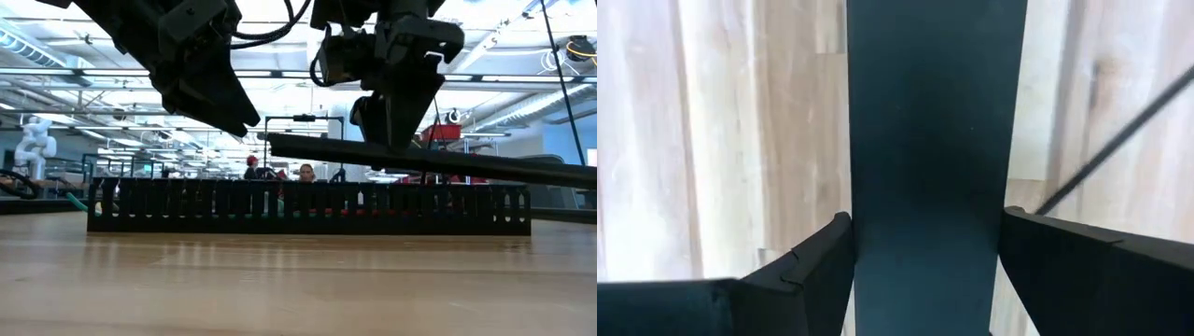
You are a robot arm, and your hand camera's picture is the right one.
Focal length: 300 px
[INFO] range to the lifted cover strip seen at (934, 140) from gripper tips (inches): 1.3
